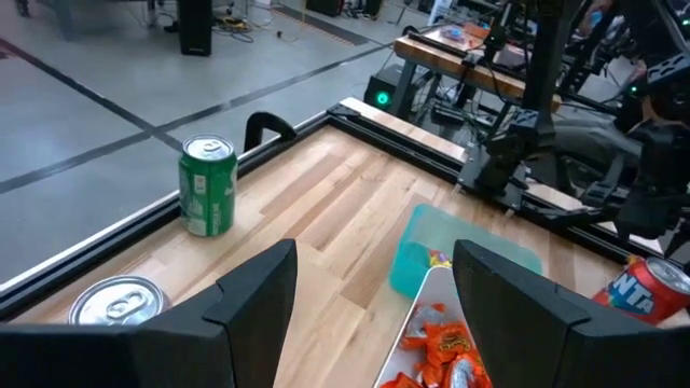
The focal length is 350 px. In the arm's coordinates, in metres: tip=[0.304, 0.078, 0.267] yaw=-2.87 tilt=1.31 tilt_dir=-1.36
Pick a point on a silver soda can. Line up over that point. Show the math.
Silver soda can: pixel (123, 301)
Spot straight below the gripper: below the image
Error right in the image ≈ -0.133 m
Error up in the image ≈ 0.074 m
Image right, in the arm's axes = (cos(yaw), sin(yaw)) = (cos(-2.87), sin(-2.87)) = (-0.963, -0.268)
Image up, in the arm's axes = (-sin(yaw), cos(yaw)) = (0.268, -0.963)
Move = error right × image right + error up × image up = -0.133 × (-0.963, -0.268) + 0.074 × (0.268, -0.963) = (0.148, -0.036) m
New position = tip + move = (0.304, 0.078) + (0.148, -0.036) = (0.452, 0.042) m
Length of the move = √(0.148² + (-0.036)²) = 0.152 m
Lined up before the move (within 0.02 m)? 0.152 ≥ 0.02, so no
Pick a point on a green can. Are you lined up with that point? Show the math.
Green can: pixel (207, 163)
Spot straight below the gripper: below the image
Error right in the image ≈ -0.133 m
Error up in the image ≈ 0.252 m
Image right, in the arm's axes = (cos(yaw), sin(yaw)) = (cos(-2.87), sin(-2.87)) = (-0.963, -0.268)
Image up, in the arm's axes = (-sin(yaw), cos(yaw)) = (0.268, -0.963)
Move = error right × image right + error up × image up = -0.133 × (-0.963, -0.268) + 0.252 × (0.268, -0.963) = (0.196, -0.207) m
New position = tip + move = (0.304, 0.078) + (0.196, -0.207) = (0.500, -0.129) m
Length of the move = √(0.196² + (-0.207)²) = 0.285 m
Lined up (within 0.02 m)? 0.285 ≥ 0.02, so no
